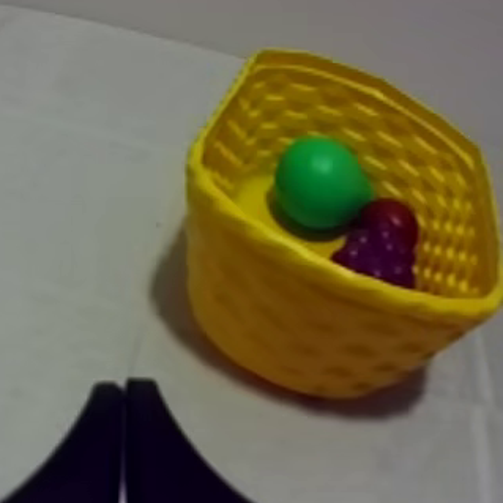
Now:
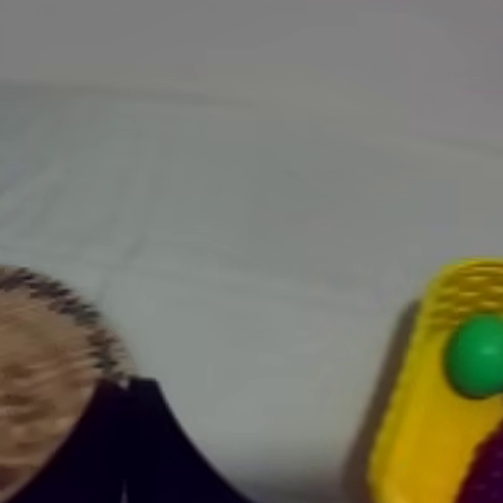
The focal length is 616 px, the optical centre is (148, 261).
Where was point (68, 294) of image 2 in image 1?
out of view
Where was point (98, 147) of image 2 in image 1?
out of view
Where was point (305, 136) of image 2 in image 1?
[127, 40]
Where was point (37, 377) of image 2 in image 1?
out of view
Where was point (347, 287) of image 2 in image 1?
[159, 135]
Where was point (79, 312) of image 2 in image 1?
out of view
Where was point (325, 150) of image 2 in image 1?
[146, 51]
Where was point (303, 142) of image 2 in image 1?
[124, 44]
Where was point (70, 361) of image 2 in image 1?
out of view
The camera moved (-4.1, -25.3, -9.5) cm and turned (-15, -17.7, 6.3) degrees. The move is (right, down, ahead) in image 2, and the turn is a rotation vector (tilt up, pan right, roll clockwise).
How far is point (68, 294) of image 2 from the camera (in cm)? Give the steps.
Same point in image 1: out of view, so can't triangulate
Depth by eye: about 53.4 cm
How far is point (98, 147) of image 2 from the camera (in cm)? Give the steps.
Same point in image 1: out of view, so can't triangulate
Depth by eye: about 62.6 cm
